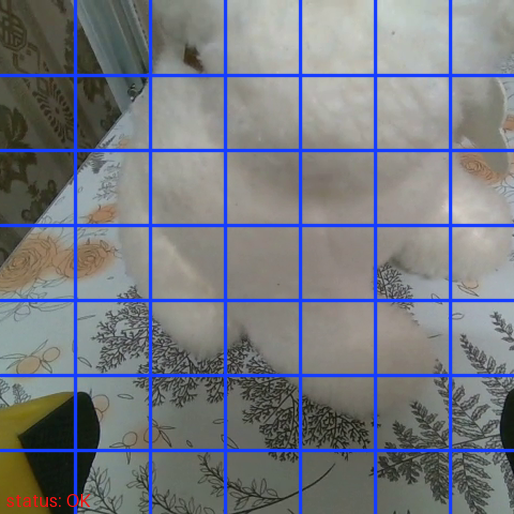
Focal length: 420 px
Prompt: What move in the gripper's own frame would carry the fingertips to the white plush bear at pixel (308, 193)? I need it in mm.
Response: right 3 mm; up 41 mm; forward 32 mm

